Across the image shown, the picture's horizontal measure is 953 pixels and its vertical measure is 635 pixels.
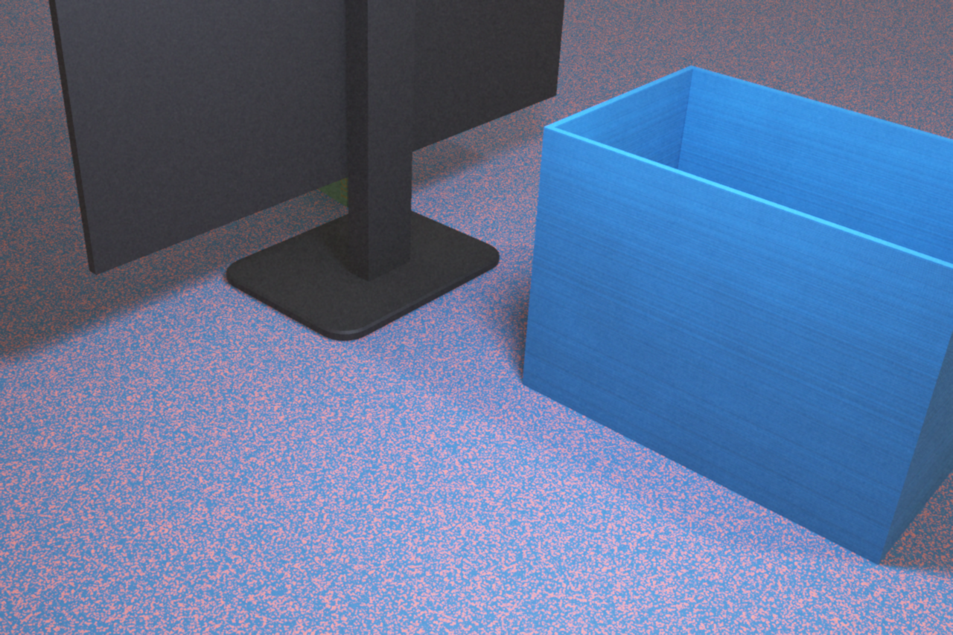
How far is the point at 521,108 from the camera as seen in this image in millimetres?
1135

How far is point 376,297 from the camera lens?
982 millimetres

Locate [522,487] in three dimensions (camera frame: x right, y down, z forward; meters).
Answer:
(0.032, 0.120, 0.785)

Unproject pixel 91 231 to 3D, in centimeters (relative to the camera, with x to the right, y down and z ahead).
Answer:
(-27.3, -6.1, 78.8)

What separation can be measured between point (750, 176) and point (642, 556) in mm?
347

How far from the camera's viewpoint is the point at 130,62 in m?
0.76

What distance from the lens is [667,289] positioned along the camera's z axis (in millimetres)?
764

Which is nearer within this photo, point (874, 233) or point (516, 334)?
point (874, 233)

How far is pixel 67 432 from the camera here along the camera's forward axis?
0.81 metres

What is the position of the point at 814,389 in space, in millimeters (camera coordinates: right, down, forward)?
(218, 47, 716)

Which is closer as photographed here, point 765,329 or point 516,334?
point 765,329

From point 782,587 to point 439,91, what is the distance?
1.785 ft

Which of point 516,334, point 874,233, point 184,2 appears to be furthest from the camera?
point 516,334

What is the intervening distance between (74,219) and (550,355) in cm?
53.2

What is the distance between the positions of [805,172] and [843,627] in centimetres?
36.3

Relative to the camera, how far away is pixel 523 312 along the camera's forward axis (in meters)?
0.99

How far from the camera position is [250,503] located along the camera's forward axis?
2.483ft

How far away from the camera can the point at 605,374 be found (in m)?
0.83

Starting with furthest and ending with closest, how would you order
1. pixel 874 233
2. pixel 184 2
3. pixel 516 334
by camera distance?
1. pixel 516 334
2. pixel 874 233
3. pixel 184 2

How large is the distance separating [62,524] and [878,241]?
54.5cm

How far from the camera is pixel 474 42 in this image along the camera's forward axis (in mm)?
1038

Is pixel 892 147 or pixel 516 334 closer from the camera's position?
pixel 892 147

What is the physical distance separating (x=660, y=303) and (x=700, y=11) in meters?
1.23
